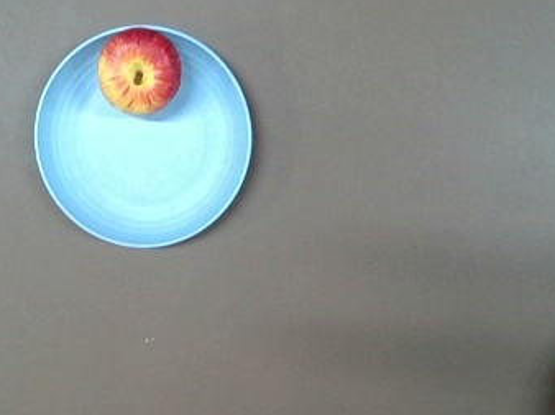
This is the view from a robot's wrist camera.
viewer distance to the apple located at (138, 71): 0.53 meters.
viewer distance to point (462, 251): 0.61 meters.
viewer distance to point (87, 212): 0.58 meters.
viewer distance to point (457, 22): 0.60 meters.
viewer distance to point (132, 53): 0.53 meters.
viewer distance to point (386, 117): 0.60 meters.
